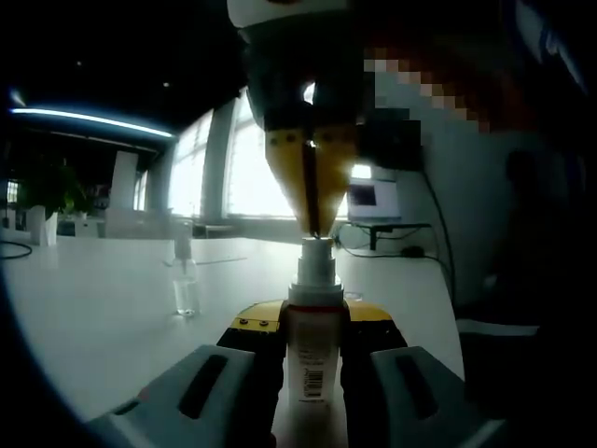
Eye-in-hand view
Please determine whether the white pump bottle @ <311, 347> is closer to the camera than the small lit monitor @ <373, 197>. (Y/N)
Y

Please determine whether the point at <322, 302> is closer to the camera than the point at <229, 135>. (Y/N)
Y

Please determine whether the point at <380, 228> is closer to the camera than the point at <244, 212>. (Y/N)
Y

What depth would a depth sensor at the camera report for the point at <297, 380>, in mm? Leave out the unit.
87

What is the distance between the camera and the point at <319, 289>, in mm? Leave out the unit.
87

Give me the range from the camera to the point at <273, 77>. (in mm) Leave out the unit.
83

